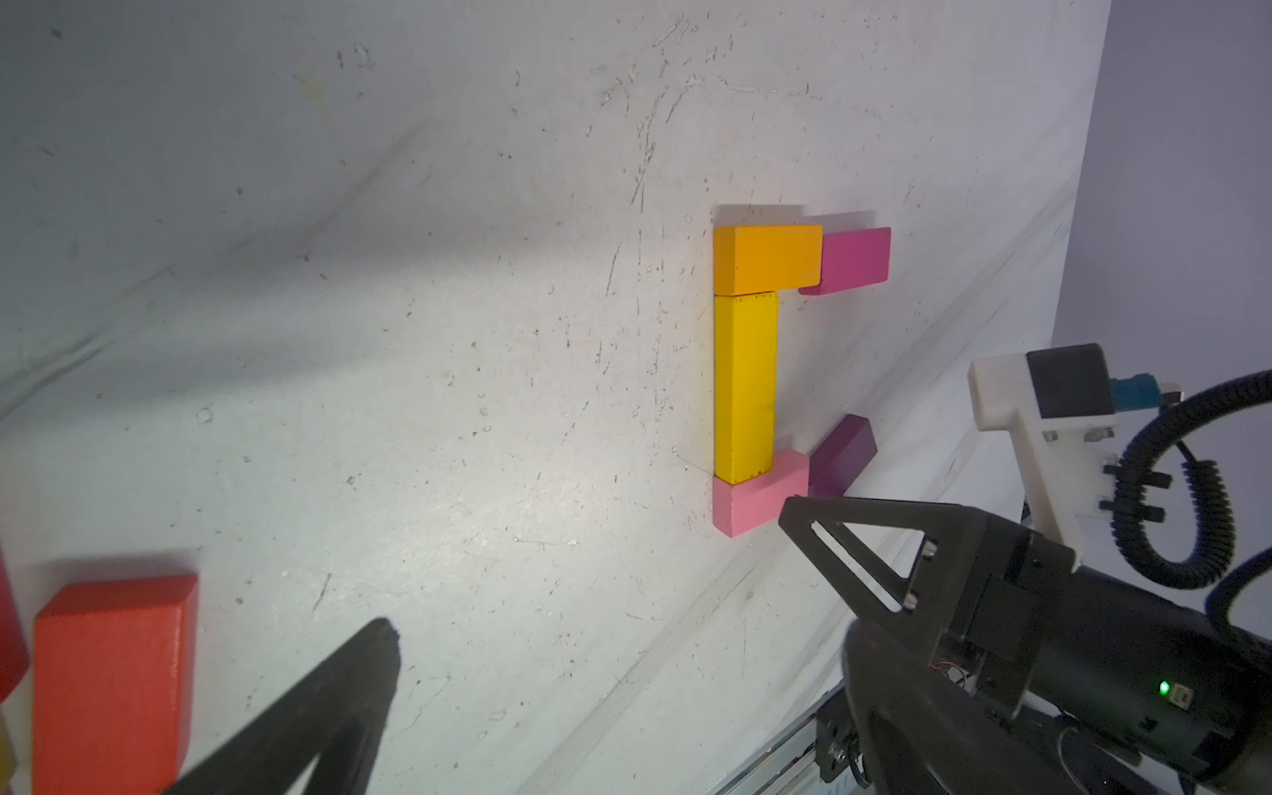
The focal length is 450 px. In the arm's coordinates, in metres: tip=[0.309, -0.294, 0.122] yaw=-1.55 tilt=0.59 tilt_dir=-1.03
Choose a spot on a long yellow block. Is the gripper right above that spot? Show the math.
Long yellow block: pixel (748, 313)
Going straight down, the gripper lands at: (499, 480)
Gap right in the picture ≈ 0.118 m
Gap up in the picture ≈ 0.062 m
Picture right, in the arm's axes = (cos(yaw), sin(yaw)) = (cos(-1.55), sin(-1.55)) = (0.021, -1.000)
Picture up, in the arm's axes = (-sin(yaw), cos(yaw)) = (1.000, 0.021)
Move = gap right × picture right + gap up × picture up = 0.118 × (0.021, -1.000) + 0.062 × (1.000, 0.021) = (0.064, -0.117) m
Target = tip + move = (0.309, -0.294) + (0.064, -0.117) = (0.373, -0.411) m
Length of the move = √(0.064² + (-0.117)²) = 0.133 m
Lined up (within 0.02 m)? 0.133 ≥ 0.02, so no
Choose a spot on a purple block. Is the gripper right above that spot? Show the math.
Purple block: pixel (845, 451)
Going straight down, the gripper lands at: (499, 480)
Gap right in the picture ≈ 0.210 m
Gap up in the picture ≈ -0.019 m, ignoring height (the point only appears above the landing spot because of the viewpoint)
Picture right, in the arm's axes = (cos(yaw), sin(yaw)) = (cos(-1.55), sin(-1.55)) = (0.021, -1.000)
Picture up, in the arm's axes = (-sin(yaw), cos(yaw)) = (1.000, 0.021)
Move = gap right × picture right + gap up × picture up = 0.210 × (0.021, -1.000) + (-0.019) × (1.000, 0.021) = (-0.015, -0.210) m
Target = tip + move = (0.309, -0.294) + (-0.015, -0.210) = (0.294, -0.504) m
Length of the move = √((-0.015)² + (-0.210)²) = 0.211 m
Lined up (within 0.02 m)? 0.211 ≥ 0.02, so no
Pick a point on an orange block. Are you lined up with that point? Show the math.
Orange block: pixel (112, 631)
Going straight down, the gripper lands at: (499, 480)
Gap right in the picture ≈ -0.110 m
Gap up in the picture ≈ -0.016 m
Picture right, in the arm's axes = (cos(yaw), sin(yaw)) = (cos(-1.55), sin(-1.55)) = (0.021, -1.000)
Picture up, in the arm's axes = (-sin(yaw), cos(yaw)) = (1.000, 0.021)
Move = gap right × picture right + gap up × picture up = -0.110 × (0.021, -1.000) + (-0.016) × (1.000, 0.021) = (-0.018, 0.110) m
Target = tip + move = (0.309, -0.294) + (-0.018, 0.110) = (0.291, -0.184) m
Length of the move = √((-0.018)² + 0.110²) = 0.111 m
Lined up (within 0.02 m)? 0.111 ≥ 0.02, so no
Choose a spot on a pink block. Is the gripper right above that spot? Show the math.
Pink block: pixel (748, 503)
Going straight down, the gripper lands at: (499, 480)
Gap right in the picture ≈ 0.128 m
Gap up in the picture ≈ -0.034 m
Picture right, in the arm's axes = (cos(yaw), sin(yaw)) = (cos(-1.55), sin(-1.55)) = (0.021, -1.000)
Picture up, in the arm's axes = (-sin(yaw), cos(yaw)) = (1.000, 0.021)
Move = gap right × picture right + gap up × picture up = 0.128 × (0.021, -1.000) + (-0.034) × (1.000, 0.021) = (-0.031, -0.129) m
Target = tip + move = (0.309, -0.294) + (-0.031, -0.129) = (0.278, -0.423) m
Length of the move = √((-0.031)² + (-0.129)²) = 0.133 m
Lined up (within 0.02 m)? 0.133 ≥ 0.02, so no
